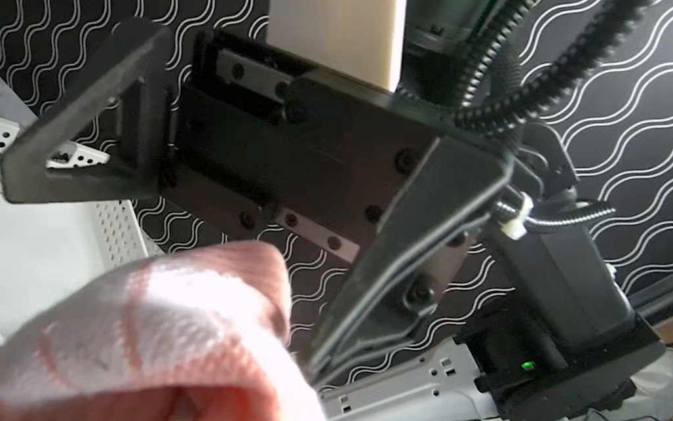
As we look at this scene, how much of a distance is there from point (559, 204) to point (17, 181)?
0.270 meters

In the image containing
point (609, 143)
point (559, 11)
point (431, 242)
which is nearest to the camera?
point (431, 242)

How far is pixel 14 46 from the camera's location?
2.235 ft

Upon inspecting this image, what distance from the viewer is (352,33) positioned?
15.7 cm

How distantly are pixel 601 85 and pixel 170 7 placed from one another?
1.823ft

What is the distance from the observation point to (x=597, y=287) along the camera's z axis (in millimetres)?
336

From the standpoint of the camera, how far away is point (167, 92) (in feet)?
0.465

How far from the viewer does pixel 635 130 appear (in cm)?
62.2

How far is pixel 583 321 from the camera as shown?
1.162 ft

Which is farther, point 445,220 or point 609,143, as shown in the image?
point 609,143

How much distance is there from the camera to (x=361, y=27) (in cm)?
15.6

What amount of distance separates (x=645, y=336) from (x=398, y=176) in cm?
31.4

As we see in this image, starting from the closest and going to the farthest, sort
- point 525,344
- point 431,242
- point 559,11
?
point 431,242, point 525,344, point 559,11

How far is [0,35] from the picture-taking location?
2.225ft

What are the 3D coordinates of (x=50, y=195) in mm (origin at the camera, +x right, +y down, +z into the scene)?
(-89, -5, 123)

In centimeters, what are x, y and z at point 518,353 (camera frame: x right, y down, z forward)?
(14.9, 11.7, 41.6)

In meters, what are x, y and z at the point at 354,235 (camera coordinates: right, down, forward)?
(0.005, 0.008, 0.158)

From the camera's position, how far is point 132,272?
0.262 ft

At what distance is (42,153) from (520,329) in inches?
15.36

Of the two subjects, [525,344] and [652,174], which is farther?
[652,174]

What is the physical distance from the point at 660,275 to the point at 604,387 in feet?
1.103

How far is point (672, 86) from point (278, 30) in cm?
58.2

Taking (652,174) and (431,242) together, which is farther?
(652,174)
